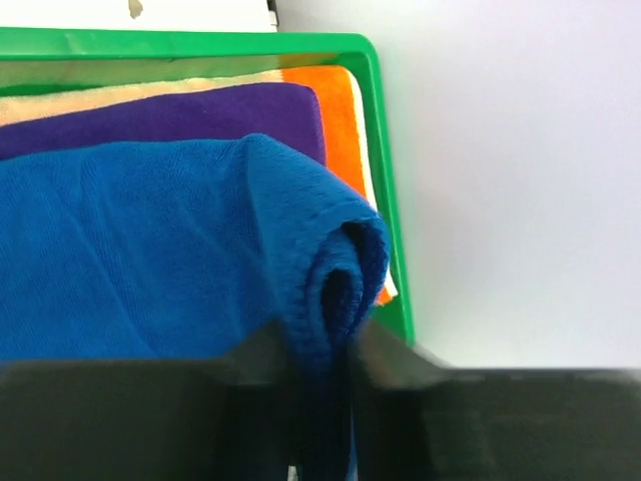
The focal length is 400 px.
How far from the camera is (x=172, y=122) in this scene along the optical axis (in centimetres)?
19.4

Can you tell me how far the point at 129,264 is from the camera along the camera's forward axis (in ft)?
0.546

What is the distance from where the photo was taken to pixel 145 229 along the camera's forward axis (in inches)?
6.56

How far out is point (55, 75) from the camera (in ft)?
0.539

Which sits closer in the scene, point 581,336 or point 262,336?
point 262,336

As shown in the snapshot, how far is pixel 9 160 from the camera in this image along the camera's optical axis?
15.4 cm

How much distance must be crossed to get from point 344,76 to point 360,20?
5.6cm

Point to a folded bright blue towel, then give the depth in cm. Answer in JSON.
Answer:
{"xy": [150, 251], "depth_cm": 16.7}

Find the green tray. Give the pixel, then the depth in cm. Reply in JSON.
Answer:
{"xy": [381, 150], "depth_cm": 27.8}

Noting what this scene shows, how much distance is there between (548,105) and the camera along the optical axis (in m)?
0.216

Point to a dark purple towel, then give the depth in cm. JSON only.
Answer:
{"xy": [170, 115], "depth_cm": 19.4}

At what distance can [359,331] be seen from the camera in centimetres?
9.6

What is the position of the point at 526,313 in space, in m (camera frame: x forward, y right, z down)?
(0.260, 0.131, 0.044)

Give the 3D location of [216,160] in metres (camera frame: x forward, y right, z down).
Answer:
(0.159, -0.045, -0.035)

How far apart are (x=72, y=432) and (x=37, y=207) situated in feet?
0.530

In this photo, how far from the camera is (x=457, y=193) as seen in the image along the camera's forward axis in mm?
270

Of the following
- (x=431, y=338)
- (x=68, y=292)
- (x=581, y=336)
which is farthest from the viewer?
(x=431, y=338)

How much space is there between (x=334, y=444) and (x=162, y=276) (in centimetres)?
10.9

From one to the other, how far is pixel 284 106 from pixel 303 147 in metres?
0.026

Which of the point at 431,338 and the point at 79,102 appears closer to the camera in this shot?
the point at 79,102
